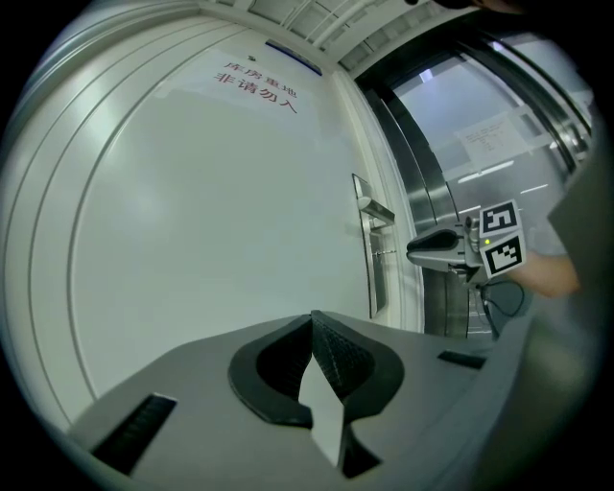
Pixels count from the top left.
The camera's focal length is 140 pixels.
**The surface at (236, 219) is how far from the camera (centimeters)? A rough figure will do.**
Roughly 15 cm.

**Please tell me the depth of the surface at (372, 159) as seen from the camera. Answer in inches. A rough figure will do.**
I'd estimate 15 in.

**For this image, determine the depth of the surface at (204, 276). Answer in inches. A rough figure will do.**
5 in, roughly.

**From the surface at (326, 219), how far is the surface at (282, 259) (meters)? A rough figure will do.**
Looks like 0.11 m.

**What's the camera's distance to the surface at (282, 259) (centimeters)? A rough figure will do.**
I'd say 18 cm.

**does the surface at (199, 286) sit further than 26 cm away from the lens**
No.

